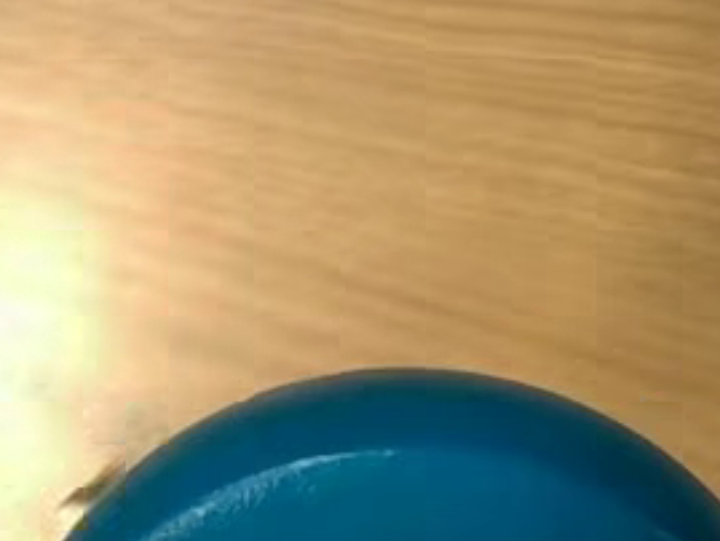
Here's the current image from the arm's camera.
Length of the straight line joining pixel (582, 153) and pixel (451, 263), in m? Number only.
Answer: 0.043
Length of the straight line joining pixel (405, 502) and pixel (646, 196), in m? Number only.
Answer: 0.208
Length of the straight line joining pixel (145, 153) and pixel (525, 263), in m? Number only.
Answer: 0.100
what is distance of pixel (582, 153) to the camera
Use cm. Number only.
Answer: 26.2
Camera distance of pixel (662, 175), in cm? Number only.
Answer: 26.1
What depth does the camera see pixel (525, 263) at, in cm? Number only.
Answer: 26.5
